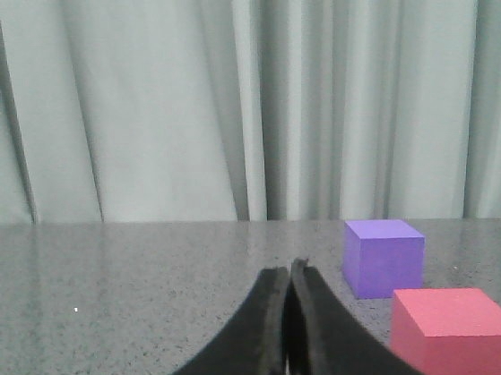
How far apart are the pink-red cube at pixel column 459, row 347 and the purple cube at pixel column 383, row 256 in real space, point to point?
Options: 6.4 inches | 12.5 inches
6.4 inches
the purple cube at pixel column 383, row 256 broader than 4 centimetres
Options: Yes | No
Yes
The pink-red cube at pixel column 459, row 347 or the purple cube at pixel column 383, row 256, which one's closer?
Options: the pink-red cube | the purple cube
the pink-red cube
